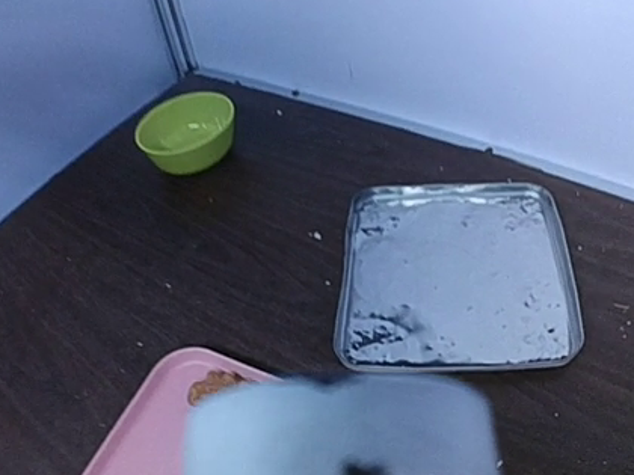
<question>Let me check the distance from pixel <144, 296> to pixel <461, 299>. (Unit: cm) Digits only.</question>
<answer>27.3</answer>
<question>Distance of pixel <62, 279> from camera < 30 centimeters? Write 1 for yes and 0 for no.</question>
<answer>0</answer>
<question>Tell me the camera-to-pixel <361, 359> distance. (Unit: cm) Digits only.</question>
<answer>36.9</answer>
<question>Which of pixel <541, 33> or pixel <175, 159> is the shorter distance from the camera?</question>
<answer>pixel <541, 33></answer>
